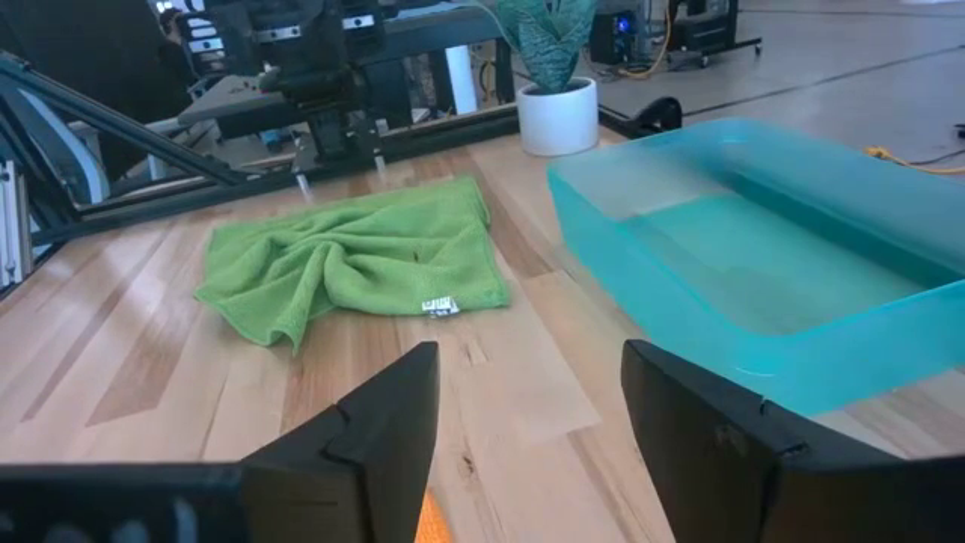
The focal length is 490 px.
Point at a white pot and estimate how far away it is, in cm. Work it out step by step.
Location: (558, 115)
Edge pixels: (520, 122), (597, 112)
Span in pixels = √((597 − 520)² + (122 − 112)²) = 78 px
Real span ≈ 9.4 cm
Depth = focal length × real span / span in pixels = 490 × 9.4 / 78 = 59.1 cm
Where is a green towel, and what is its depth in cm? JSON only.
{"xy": [386, 251], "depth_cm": 45.5}
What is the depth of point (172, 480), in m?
0.034
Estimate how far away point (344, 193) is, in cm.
61.6
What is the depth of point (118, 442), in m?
0.303
